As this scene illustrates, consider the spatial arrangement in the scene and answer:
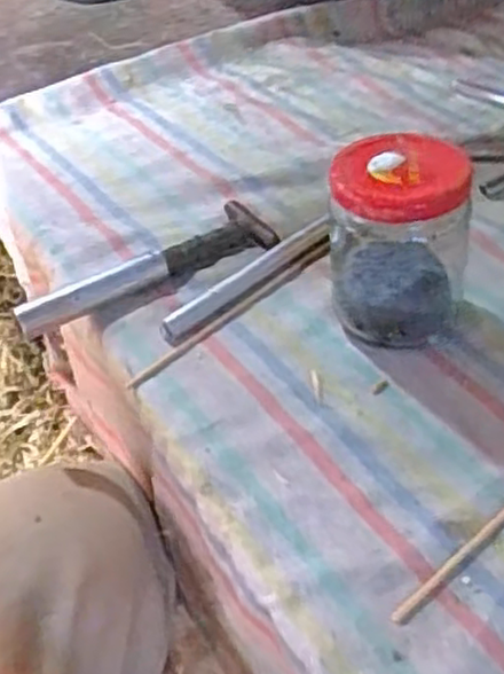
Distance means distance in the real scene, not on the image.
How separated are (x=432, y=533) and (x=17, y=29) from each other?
26.13 inches

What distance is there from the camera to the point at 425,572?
13.35 inches

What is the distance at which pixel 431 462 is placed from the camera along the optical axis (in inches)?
15.05

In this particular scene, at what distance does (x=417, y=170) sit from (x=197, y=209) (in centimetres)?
18.7

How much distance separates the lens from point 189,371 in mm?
429

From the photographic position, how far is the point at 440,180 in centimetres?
37.7

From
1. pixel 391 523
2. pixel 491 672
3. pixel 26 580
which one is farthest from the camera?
pixel 26 580

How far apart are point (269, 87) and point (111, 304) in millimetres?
271

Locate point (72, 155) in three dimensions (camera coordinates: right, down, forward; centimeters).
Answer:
(-13.3, -13.5, 61.1)

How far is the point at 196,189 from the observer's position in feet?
1.81

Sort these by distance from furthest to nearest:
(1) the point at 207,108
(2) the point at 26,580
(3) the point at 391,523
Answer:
(1) the point at 207,108 → (2) the point at 26,580 → (3) the point at 391,523

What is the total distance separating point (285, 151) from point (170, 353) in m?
0.21

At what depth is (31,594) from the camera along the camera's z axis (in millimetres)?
395

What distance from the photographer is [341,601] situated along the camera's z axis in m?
0.33

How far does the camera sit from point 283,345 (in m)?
0.45

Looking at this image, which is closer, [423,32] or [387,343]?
[387,343]

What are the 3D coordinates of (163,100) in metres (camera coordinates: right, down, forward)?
(-0.071, -0.189, 0.657)

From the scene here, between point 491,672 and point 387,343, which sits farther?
point 387,343

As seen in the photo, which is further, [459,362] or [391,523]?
[459,362]

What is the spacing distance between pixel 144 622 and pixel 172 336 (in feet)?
0.50

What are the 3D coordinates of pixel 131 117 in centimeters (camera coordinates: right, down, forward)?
(-9.4, -17.1, 64.2)

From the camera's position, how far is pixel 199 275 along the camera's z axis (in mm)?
484

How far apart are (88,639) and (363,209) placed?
9.38 inches
